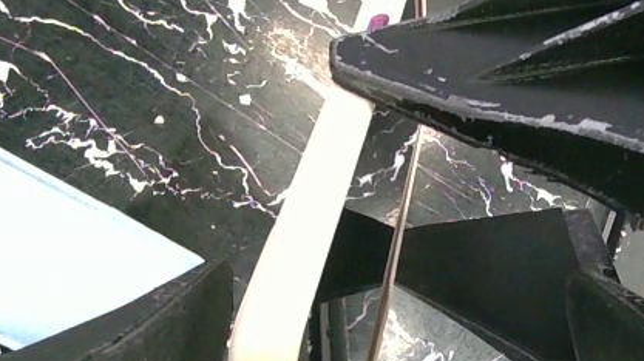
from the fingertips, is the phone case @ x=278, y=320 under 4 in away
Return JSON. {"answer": true}
